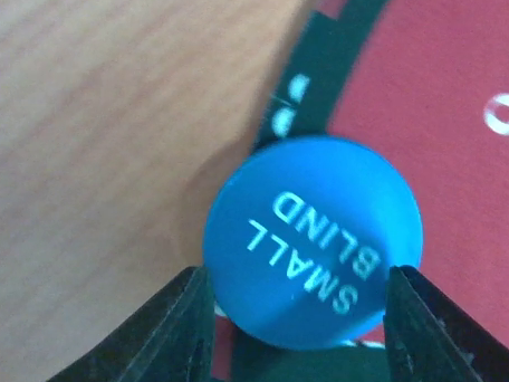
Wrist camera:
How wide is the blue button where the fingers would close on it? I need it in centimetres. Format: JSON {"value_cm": 4.3}
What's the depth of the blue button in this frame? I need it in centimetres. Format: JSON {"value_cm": 9.4}
